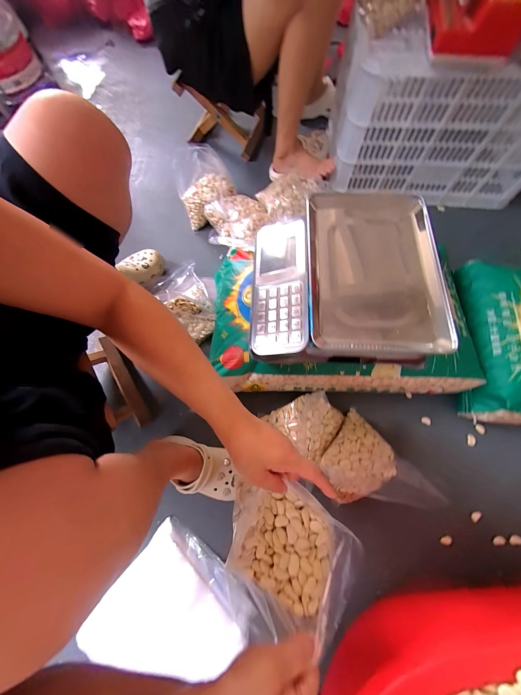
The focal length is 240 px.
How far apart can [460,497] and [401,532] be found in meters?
0.160

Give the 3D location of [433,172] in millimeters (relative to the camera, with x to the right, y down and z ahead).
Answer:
(516, -522, 705)

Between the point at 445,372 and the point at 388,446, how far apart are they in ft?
0.663

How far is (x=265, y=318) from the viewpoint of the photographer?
477 mm

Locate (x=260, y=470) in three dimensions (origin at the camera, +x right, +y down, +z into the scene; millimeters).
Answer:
(1, 145, 279)

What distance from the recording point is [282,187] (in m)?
0.702

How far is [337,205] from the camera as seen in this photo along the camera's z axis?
48.4 centimetres

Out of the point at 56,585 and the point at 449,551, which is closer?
the point at 56,585

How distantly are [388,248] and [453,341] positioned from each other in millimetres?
209

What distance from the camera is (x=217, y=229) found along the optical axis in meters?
0.746

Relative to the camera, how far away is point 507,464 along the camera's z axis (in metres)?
0.557

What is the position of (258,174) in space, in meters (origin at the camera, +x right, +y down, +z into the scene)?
(-0.009, -0.659, 0.900)

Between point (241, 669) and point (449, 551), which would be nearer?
point (241, 669)

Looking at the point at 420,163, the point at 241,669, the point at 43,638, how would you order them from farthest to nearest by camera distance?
the point at 420,163 > the point at 241,669 > the point at 43,638

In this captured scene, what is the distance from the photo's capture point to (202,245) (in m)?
0.791

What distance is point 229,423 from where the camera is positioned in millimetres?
280

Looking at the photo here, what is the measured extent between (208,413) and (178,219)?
2.490ft

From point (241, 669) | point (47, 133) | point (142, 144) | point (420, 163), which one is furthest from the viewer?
point (142, 144)

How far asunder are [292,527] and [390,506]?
15.71 inches

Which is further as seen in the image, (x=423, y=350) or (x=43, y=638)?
(x=423, y=350)

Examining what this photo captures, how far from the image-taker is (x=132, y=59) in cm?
105.4

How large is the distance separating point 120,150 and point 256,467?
18.55 inches

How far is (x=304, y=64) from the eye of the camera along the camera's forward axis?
63.2cm
